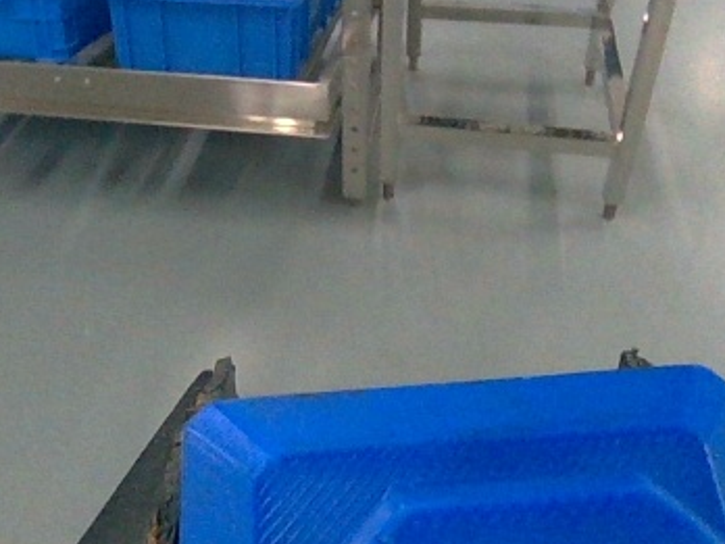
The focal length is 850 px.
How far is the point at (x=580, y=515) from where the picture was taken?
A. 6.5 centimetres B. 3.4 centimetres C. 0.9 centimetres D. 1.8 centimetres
A

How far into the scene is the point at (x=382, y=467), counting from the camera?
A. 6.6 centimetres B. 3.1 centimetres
A

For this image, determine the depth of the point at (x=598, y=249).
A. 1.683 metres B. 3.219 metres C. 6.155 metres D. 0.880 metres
A

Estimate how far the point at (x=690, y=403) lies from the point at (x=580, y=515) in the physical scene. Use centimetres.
1.4 centimetres

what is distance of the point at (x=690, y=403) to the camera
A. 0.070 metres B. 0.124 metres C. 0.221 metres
A

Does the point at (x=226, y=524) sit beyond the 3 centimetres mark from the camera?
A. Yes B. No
A

